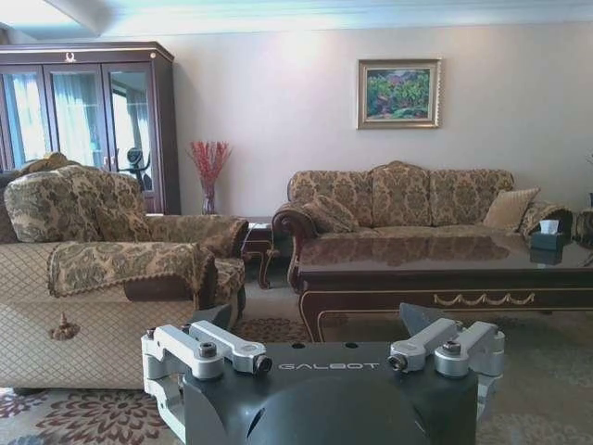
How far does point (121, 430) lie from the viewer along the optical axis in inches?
52.74

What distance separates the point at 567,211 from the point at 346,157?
1855mm

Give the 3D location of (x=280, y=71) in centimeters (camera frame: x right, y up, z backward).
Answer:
(-16.9, 148.7, -348.7)

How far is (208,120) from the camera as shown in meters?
3.572

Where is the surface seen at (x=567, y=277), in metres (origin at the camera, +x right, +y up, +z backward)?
(1.193, -0.223, -1.603)

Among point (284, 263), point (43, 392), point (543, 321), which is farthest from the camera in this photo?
point (284, 263)

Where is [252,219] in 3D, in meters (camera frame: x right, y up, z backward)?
(-0.428, 0.075, -3.445)

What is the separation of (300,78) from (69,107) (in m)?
2.110

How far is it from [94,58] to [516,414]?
3770mm

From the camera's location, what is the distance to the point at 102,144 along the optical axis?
325.2 centimetres

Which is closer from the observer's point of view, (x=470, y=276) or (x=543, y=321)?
(x=470, y=276)

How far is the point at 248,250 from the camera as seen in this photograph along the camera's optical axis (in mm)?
2877

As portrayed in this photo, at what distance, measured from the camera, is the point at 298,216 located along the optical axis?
2771 millimetres

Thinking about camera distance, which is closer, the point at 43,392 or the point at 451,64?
the point at 43,392

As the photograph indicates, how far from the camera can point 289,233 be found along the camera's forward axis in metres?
2.780

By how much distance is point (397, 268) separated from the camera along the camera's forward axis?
1.635 m

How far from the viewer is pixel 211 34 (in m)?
3.454

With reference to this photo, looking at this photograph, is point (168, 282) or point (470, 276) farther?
point (470, 276)

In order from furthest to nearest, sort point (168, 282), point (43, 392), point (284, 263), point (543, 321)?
point (284, 263), point (543, 321), point (43, 392), point (168, 282)

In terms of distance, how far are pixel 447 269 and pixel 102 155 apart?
3.058m

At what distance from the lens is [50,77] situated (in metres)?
3.139

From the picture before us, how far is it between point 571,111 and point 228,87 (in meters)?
3.287

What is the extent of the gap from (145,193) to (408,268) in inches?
98.15
